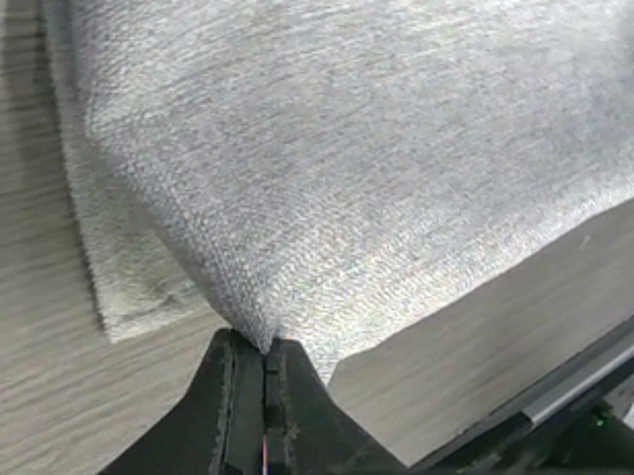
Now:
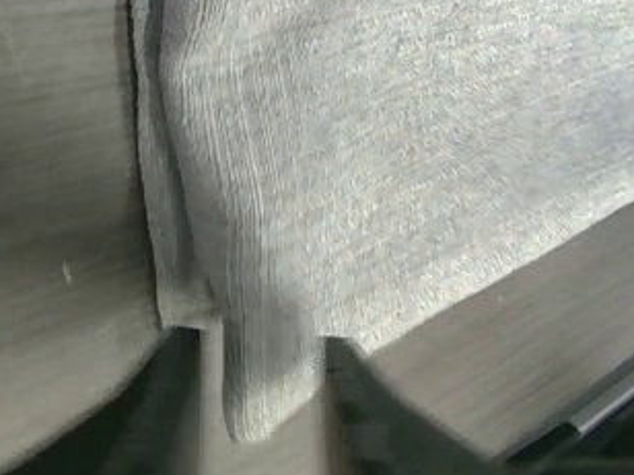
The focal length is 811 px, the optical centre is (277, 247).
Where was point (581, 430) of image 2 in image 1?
[534, 421]
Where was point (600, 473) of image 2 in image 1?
on the gripper
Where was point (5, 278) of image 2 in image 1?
out of view
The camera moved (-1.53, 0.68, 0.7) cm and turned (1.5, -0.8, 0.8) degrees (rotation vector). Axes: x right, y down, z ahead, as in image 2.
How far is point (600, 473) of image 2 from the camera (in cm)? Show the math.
In image 1: it moves with the camera, so can't triangulate
Depth ≈ 3.5 cm
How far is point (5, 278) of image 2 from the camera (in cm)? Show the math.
In image 1: out of view, so can't triangulate
Depth ≈ 13.4 cm
